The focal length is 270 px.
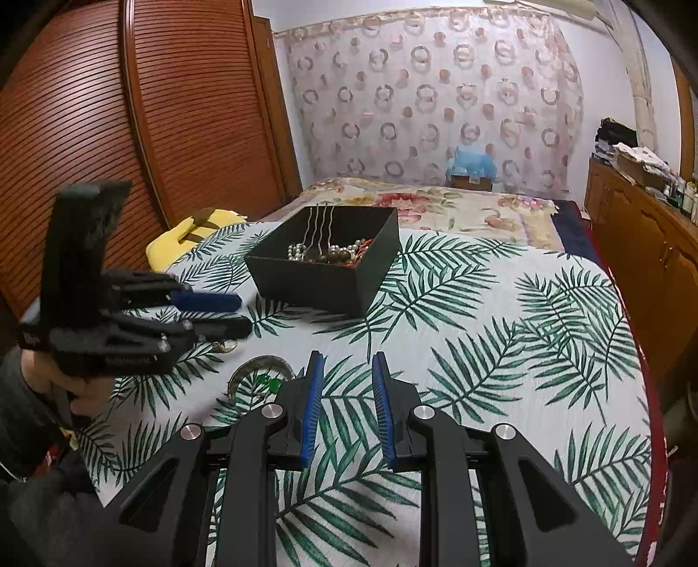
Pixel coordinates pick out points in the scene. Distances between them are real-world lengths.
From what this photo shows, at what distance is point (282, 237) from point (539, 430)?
31.9cm

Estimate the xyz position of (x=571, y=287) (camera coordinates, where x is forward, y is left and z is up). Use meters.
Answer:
(0.222, -0.249, 0.007)

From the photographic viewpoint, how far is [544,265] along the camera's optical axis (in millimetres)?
257

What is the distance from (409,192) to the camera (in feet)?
4.154

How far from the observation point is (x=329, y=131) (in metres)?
1.974

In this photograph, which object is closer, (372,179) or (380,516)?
(380,516)

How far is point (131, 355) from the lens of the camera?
10.3 centimetres

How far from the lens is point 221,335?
0.534 ft

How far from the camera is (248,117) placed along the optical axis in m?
1.045

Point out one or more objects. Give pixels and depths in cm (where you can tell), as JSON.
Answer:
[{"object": "yellow cushion", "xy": [192, 236], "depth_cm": 70.0}, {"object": "leaf-print table", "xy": [502, 349], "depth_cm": 19.0}, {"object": "floral bed", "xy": [458, 205], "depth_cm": 110.2}, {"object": "black open box", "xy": [325, 262]}, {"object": "slatted wooden wardrobe", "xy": [131, 131]}]

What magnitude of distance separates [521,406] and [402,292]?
0.518ft

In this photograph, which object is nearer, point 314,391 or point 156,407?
point 314,391

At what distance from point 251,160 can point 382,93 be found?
123.3cm

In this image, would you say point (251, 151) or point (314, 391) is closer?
point (314, 391)

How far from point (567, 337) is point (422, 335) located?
0.140 meters

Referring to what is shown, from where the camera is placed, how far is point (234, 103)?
939 millimetres

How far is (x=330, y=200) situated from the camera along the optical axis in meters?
1.281

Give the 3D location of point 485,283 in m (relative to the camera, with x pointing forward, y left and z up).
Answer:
(0.253, -0.143, 0.011)
